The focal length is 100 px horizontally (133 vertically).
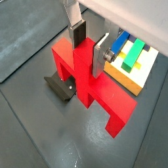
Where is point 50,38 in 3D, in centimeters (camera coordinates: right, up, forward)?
(-17.0, 18.3, 55.4)

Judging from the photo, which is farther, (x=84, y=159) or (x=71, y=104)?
(x=71, y=104)

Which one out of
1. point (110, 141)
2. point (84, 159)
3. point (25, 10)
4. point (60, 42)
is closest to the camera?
point (60, 42)

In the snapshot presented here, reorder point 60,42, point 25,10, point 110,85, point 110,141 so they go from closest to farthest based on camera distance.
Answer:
point 110,85, point 60,42, point 110,141, point 25,10

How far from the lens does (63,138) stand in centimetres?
35.6

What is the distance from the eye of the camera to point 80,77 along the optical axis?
6.55 inches

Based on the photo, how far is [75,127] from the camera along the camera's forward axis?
371 mm

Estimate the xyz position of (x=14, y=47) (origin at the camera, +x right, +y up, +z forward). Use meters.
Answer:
(-0.311, 0.126, 0.468)

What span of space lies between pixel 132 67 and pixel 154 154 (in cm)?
23.7

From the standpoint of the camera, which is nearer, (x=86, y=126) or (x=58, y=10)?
(x=86, y=126)

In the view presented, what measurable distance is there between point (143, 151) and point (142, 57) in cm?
27.5

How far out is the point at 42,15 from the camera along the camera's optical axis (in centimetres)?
53.2

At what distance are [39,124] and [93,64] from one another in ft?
1.068

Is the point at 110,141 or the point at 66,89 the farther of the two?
the point at 66,89

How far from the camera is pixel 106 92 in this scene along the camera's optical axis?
0.506 ft

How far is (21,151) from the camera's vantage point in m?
0.323

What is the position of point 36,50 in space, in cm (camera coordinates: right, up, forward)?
(-23.2, 12.6, 51.7)

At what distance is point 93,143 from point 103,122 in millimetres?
67

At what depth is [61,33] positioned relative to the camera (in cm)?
58.4

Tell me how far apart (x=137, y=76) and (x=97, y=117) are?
19.5 cm

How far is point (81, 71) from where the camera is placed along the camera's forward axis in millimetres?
153

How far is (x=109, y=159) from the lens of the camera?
0.328m

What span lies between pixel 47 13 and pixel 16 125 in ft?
1.438
